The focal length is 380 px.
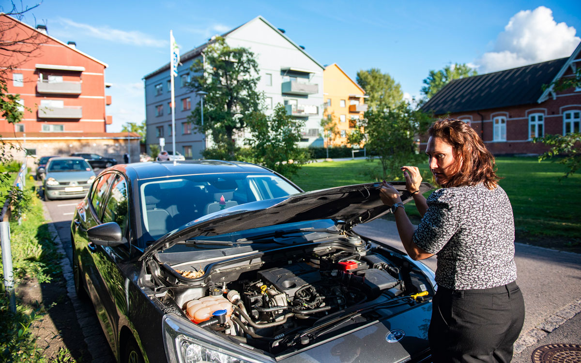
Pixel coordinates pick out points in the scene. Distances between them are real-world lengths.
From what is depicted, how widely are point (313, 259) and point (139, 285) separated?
4.48 ft

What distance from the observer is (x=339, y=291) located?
2.63 metres

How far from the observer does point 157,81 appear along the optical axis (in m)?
49.5

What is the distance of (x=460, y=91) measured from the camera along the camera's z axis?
37.4 metres

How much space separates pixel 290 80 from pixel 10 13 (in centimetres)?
4370

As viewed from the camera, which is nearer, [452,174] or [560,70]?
[452,174]

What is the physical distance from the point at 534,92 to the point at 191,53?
114 feet

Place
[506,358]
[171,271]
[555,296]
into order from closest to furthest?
1. [506,358]
2. [171,271]
3. [555,296]

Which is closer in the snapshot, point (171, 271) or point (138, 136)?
point (171, 271)

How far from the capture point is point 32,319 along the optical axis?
2.84m

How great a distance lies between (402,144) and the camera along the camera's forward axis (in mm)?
10188

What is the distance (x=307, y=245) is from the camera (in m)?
3.05

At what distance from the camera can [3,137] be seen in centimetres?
409

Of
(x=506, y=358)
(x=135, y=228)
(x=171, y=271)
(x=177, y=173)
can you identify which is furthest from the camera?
(x=177, y=173)

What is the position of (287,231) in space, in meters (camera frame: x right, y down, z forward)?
(-0.03, 0.43, 3.20)

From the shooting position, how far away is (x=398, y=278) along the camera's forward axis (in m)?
2.93

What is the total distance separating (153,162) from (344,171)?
60.0ft

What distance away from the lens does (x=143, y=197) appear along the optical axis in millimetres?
3240

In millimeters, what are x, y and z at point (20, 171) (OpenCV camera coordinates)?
(-6578, -242, 9141)

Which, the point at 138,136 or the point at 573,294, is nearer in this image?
the point at 573,294

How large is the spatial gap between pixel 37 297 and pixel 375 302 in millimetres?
4313

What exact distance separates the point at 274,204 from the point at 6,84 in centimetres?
348

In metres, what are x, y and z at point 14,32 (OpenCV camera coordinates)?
(-3.14, -1.70, 4.26)
